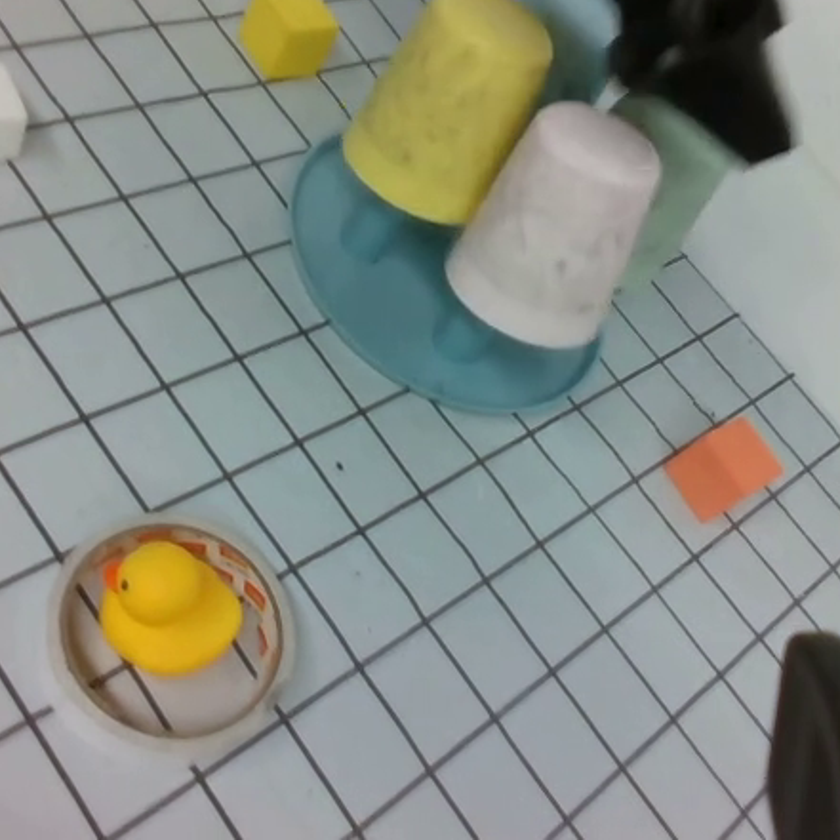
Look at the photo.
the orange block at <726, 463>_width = 5.0 centimetres
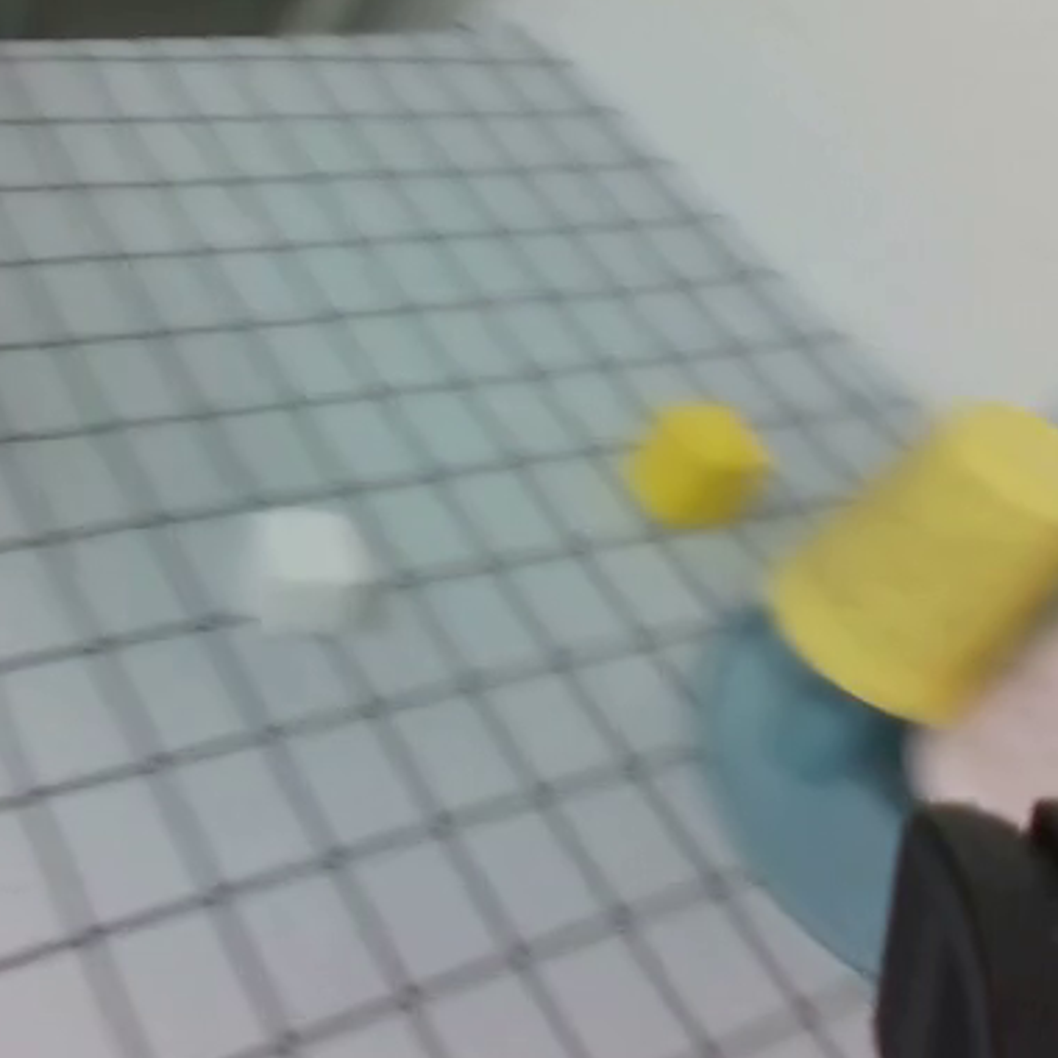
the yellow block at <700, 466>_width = 5.0 centimetres
